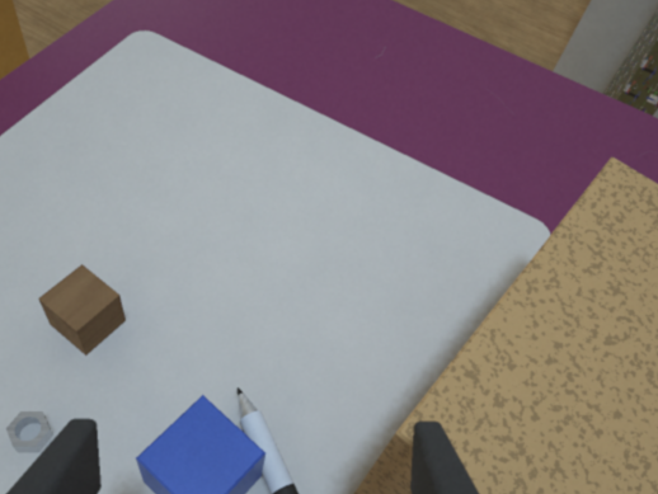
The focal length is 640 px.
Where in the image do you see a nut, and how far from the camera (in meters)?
[24, 422], 0.228 meters

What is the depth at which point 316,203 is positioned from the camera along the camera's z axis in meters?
0.310

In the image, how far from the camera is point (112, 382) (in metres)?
0.245

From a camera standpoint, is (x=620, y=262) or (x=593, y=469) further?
(x=620, y=262)

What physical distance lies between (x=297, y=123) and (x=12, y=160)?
0.461 feet

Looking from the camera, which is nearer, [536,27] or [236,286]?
[236,286]

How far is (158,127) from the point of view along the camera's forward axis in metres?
0.324

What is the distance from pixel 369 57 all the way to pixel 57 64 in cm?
17.3

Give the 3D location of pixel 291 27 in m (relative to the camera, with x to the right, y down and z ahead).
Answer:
(-0.022, -0.131, 0.386)

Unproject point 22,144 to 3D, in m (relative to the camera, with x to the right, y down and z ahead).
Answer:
(-0.147, -0.049, 0.305)

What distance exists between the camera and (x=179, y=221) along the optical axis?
293mm

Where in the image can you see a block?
(201, 466)

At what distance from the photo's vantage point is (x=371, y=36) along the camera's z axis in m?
0.392

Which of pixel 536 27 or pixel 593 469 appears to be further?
pixel 536 27

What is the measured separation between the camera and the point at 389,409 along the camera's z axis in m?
0.255

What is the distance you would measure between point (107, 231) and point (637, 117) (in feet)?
0.998

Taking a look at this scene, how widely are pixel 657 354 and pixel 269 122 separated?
0.719 ft

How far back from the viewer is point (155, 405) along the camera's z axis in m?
0.242

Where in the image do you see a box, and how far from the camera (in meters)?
(574, 380), 0.175 meters

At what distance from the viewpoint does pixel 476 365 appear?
17.3 centimetres
